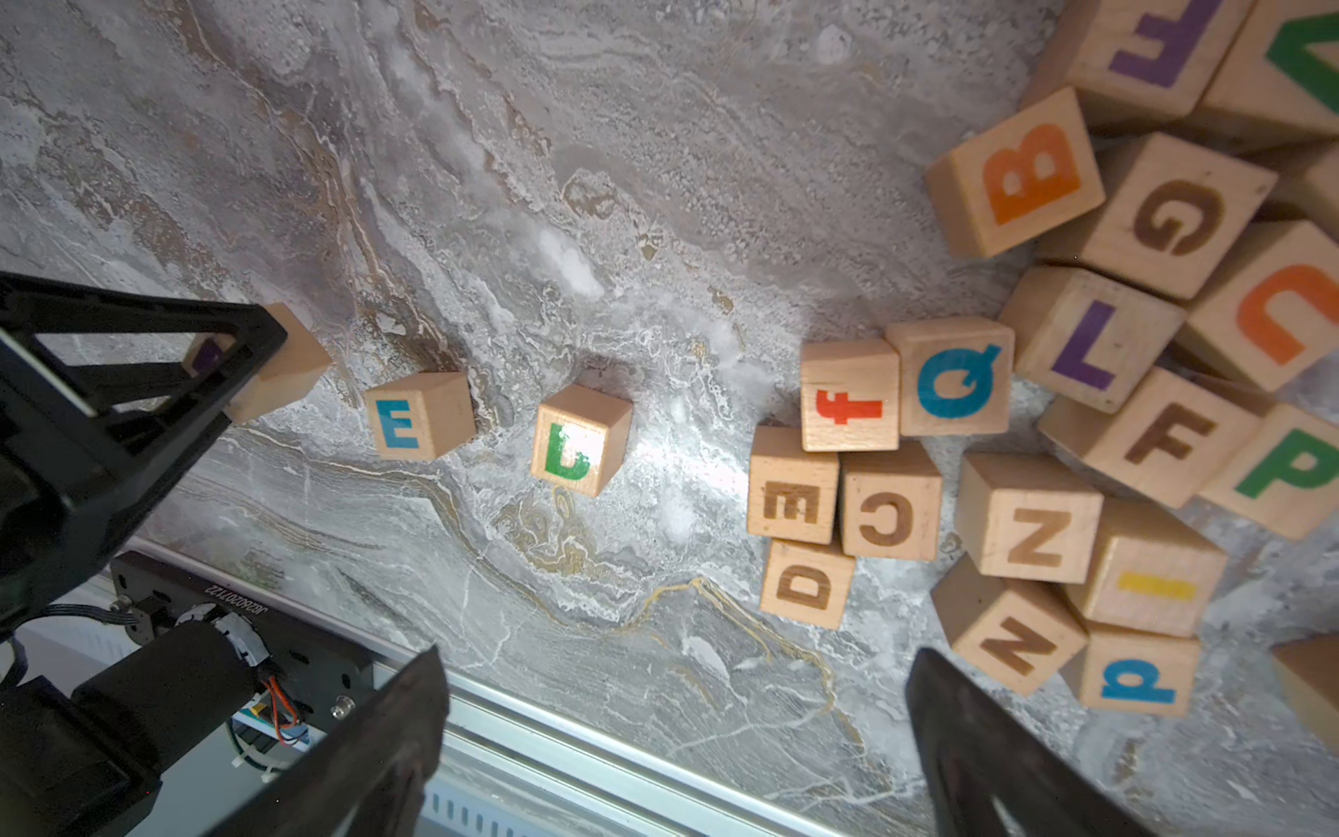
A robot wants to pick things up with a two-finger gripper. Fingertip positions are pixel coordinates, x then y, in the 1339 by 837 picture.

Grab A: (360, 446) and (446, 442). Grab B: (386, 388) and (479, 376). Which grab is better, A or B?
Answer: B

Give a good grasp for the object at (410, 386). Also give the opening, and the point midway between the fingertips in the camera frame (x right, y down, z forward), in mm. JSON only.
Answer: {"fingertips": [[439, 347], [464, 460]], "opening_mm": 50, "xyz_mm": [-99, -2, 215]}

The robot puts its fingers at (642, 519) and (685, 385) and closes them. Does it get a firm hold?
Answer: No

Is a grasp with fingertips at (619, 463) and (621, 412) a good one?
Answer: No

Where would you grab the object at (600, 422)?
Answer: [[533, 375], [661, 449]]

